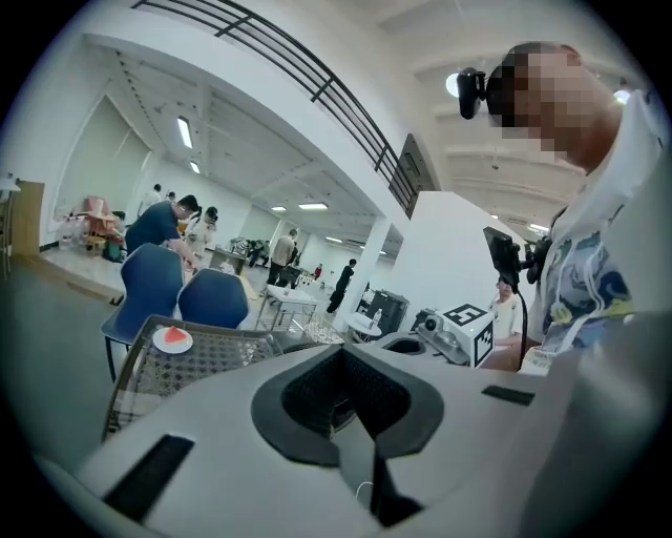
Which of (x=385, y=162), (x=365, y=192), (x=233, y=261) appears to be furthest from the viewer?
(x=233, y=261)

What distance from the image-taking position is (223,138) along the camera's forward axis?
1.99m

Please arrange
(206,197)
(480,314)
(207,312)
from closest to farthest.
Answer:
(480,314)
(207,312)
(206,197)

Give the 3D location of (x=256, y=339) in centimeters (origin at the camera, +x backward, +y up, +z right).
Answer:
(-67.0, -35.8, -39.3)

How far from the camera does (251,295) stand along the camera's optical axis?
1.59 meters

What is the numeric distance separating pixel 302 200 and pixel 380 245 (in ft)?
8.38

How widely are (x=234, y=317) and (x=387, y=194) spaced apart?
273.2 cm

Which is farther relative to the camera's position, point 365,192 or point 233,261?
point 233,261

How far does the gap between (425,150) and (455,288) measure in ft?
10.79

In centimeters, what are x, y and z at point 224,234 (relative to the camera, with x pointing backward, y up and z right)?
(-471.7, 105.5, -394.6)

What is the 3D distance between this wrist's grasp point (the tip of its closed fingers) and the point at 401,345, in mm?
145

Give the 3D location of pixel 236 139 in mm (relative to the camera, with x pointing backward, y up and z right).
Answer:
(-1974, 2135, -1722)

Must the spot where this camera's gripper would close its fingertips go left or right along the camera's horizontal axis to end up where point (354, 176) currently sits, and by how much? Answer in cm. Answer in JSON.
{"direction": "right", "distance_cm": 20.2}

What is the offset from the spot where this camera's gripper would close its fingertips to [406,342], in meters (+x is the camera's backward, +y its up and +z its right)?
(-0.098, -0.059, 0.091)

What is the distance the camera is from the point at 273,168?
2757 millimetres

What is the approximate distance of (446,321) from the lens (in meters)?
0.20

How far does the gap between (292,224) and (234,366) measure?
543.1 centimetres

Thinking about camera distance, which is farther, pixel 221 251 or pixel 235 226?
pixel 235 226

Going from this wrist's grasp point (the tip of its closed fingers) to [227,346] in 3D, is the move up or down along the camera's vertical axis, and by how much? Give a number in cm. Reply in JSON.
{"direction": "down", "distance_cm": 28.3}

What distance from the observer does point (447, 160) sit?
12.733ft

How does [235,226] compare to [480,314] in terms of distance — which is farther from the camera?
[235,226]

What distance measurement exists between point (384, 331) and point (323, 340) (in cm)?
136.7

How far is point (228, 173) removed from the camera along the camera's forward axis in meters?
3.63

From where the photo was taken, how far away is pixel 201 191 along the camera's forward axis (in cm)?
386.1

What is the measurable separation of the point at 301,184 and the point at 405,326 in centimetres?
349.8

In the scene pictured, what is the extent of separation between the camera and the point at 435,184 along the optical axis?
4.07 m

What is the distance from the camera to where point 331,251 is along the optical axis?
5.82 meters
